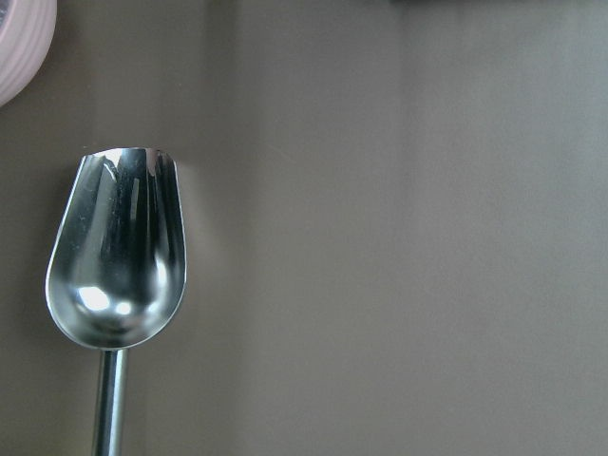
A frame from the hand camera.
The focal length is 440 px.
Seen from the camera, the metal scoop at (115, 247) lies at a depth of 32.0cm.
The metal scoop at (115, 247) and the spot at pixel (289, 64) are 18.9cm apart.
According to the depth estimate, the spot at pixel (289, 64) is 33.7cm from the camera.
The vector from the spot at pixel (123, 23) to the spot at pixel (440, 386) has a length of 37.3cm.
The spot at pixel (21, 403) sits 34.6cm from the camera.
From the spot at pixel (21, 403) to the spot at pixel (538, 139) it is 45.2cm.
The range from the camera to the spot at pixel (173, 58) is 33.9cm.
